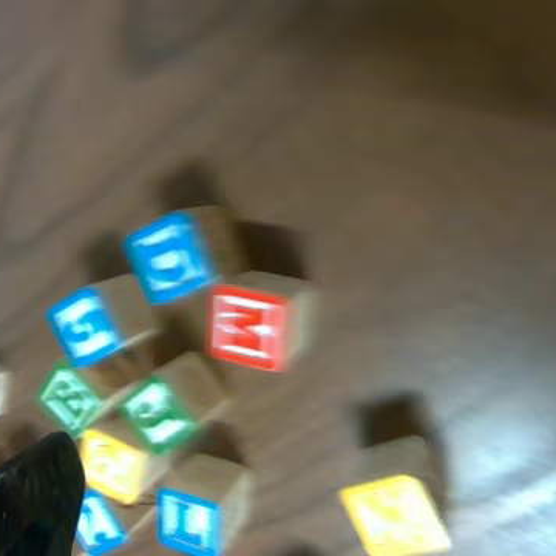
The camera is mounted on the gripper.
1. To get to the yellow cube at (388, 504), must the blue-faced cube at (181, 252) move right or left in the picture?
right
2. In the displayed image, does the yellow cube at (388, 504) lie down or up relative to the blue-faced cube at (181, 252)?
down
